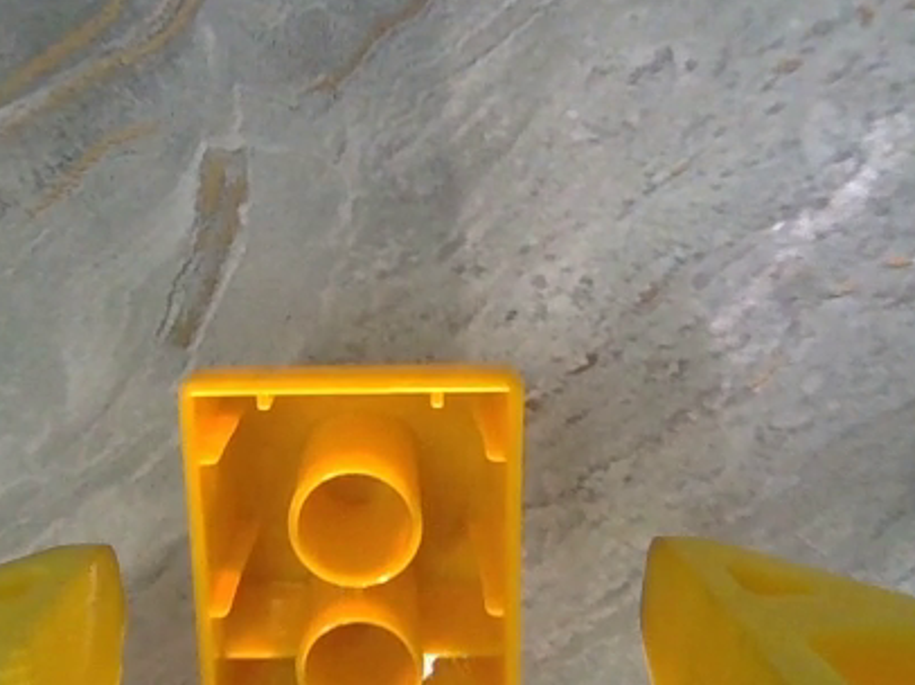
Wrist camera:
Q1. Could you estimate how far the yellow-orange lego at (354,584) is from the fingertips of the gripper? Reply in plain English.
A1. Straight-line range from the fingertips to the yellow-orange lego at (354,584): 0.4 cm.

